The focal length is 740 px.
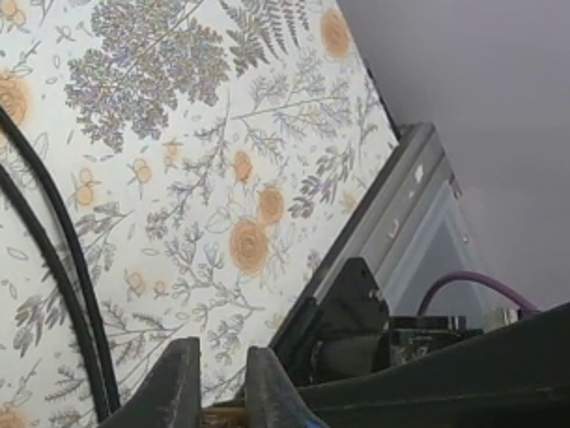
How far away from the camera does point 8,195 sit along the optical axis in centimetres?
36.9

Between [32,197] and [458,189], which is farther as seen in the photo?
[458,189]

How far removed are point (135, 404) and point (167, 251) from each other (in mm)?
355

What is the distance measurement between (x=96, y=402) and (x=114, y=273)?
7.5 centimetres

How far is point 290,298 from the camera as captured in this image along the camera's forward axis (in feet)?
1.802

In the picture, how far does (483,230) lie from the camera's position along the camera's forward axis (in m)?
0.783

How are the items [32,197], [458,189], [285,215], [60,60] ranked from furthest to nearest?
1. [458,189]
2. [285,215]
3. [60,60]
4. [32,197]

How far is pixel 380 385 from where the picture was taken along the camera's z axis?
0.160 meters

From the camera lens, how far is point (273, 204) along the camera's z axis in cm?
54.4

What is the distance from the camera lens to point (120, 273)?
0.424 metres

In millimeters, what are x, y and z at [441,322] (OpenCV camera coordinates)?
(103, 72, 486)

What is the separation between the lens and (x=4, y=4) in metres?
0.383

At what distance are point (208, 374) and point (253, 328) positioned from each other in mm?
54

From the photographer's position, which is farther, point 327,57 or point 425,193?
point 425,193

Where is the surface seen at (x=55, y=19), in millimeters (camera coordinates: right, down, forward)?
(-128, -108, 408)

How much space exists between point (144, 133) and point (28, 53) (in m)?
0.087

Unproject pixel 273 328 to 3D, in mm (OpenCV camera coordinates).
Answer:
(-9, 83, 529)

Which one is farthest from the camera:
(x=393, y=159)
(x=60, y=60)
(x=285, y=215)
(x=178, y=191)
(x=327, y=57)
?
(x=393, y=159)

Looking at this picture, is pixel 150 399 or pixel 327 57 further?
pixel 327 57

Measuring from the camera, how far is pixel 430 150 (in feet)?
2.429

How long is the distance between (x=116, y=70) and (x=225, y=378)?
21.0 centimetres

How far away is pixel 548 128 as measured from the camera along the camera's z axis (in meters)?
0.679

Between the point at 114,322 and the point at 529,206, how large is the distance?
0.474 metres
